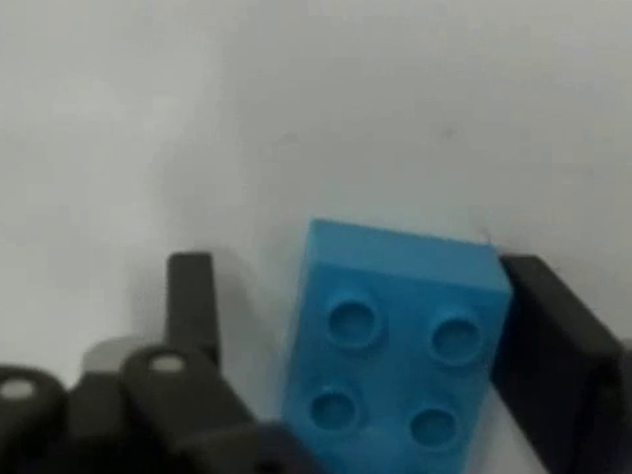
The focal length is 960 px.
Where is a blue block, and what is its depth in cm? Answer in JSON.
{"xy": [404, 292], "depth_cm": 15.1}
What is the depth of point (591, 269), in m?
0.167
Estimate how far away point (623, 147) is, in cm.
15.8
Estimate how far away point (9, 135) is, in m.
0.171
